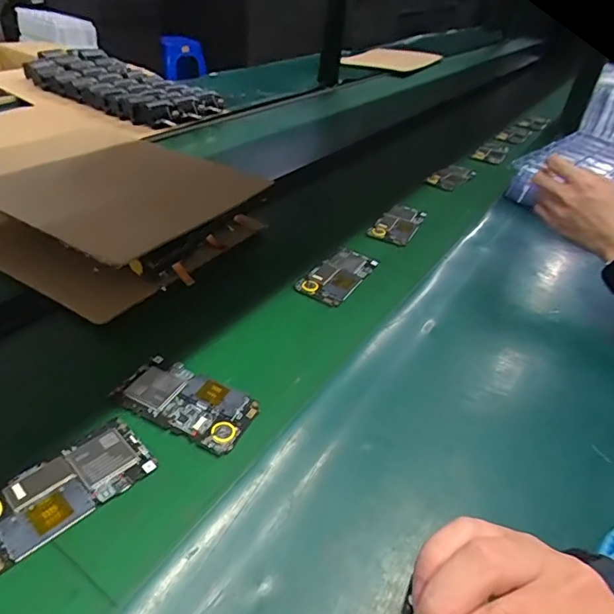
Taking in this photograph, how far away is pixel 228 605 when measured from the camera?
310 mm

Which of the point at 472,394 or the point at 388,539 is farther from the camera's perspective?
the point at 472,394

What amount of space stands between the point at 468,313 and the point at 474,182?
0.447 metres

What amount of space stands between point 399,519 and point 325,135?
1.000 metres

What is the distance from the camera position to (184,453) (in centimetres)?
40.4

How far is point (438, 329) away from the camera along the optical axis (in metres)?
0.554

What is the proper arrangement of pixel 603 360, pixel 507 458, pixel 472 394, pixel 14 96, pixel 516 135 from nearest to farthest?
pixel 507 458 < pixel 472 394 < pixel 603 360 < pixel 14 96 < pixel 516 135

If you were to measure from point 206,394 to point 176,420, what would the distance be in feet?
0.118

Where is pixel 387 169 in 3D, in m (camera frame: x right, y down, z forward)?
(0.217, -0.371, 1.296)

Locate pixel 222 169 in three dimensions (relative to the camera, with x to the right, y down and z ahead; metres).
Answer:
(-0.132, -0.215, 0.752)

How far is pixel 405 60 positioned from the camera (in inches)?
75.32

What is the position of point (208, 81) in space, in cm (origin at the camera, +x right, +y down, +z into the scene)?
(-31.8, -72.5, 154.3)

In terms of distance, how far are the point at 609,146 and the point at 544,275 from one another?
57.8 cm

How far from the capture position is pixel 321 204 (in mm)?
1108

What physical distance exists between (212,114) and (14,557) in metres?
0.990

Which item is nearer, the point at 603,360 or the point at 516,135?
the point at 603,360

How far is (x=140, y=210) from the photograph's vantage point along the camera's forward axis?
797 millimetres

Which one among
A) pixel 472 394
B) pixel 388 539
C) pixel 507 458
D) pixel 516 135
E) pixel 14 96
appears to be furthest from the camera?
pixel 516 135

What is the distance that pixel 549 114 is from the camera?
1466 millimetres

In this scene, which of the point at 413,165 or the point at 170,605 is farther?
the point at 413,165

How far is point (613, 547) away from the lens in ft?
1.086

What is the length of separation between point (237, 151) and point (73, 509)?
3.039 ft

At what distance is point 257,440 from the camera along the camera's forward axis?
0.414 meters
